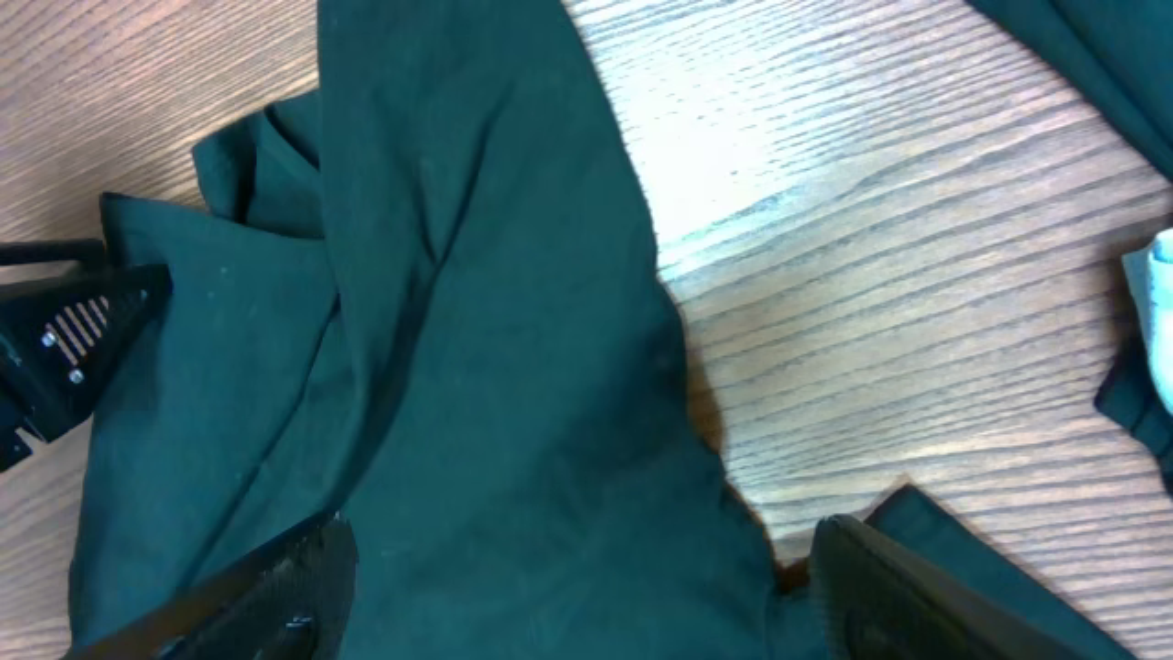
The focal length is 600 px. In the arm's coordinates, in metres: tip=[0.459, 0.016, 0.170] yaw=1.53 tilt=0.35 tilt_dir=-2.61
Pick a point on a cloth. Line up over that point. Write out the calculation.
Cloth: at (405, 365)
Going straight down, the gripper lands at: (659, 352)
Offset right in the picture ≈ -0.123 m
Offset up in the picture ≈ -0.011 m
Picture right, in the arm's axes = (cos(yaw), sin(yaw)) = (cos(1.53), sin(1.53)) = (0.041, 0.999)
Picture up, in the arm's axes = (-sin(yaw), cos(yaw)) = (-0.999, 0.041)
Move = offset right × picture right + offset up × picture up = -0.123 × (0.041, 0.999) + (-0.011) × (-0.999, 0.041) = (0.006, -0.123) m
Target = tip + move = (0.459, 0.016) + (0.006, -0.123) = (0.465, -0.107) m
Distance to move = √(0.006² + (-0.123)²) = 0.123 m
Lined up to begin with (within 0.02 m)? 0.123 ≥ 0.02, so no
